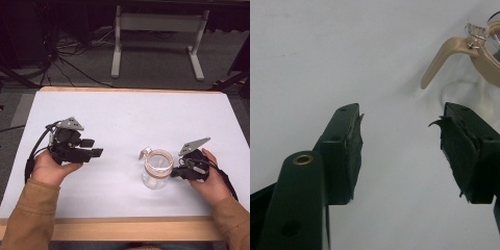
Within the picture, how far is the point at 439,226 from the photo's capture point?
0.208m

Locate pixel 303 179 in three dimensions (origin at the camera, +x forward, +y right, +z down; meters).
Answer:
(0.066, -0.021, 0.016)

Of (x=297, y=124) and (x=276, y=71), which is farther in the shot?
(x=276, y=71)

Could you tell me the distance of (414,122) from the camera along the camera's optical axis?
0.262 m

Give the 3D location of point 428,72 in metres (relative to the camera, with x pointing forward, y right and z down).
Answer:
(0.252, 0.061, -0.059)

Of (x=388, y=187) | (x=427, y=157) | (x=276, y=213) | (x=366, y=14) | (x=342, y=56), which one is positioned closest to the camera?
(x=276, y=213)

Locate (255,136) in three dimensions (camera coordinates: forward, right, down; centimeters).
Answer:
(22.4, -11.5, 1.2)

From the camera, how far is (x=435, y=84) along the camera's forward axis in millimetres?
296

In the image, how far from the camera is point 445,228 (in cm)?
20.8

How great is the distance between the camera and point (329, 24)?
0.317 metres

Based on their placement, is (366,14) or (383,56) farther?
(366,14)

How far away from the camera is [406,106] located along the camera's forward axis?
27.1 cm

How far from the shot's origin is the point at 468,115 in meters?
0.092

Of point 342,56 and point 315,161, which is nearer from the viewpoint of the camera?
point 315,161

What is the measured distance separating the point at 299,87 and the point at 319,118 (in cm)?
4.7

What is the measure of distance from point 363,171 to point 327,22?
218mm

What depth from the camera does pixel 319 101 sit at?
25.4 cm

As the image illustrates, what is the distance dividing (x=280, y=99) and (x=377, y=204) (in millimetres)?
150

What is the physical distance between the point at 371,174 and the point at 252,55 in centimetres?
19.6

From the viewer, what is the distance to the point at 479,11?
0.398m

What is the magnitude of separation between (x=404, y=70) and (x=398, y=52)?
32 mm

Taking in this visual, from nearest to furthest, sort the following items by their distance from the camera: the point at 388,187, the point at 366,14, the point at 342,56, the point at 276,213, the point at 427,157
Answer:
the point at 276,213 < the point at 388,187 < the point at 427,157 < the point at 342,56 < the point at 366,14

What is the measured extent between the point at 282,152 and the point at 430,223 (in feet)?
0.510
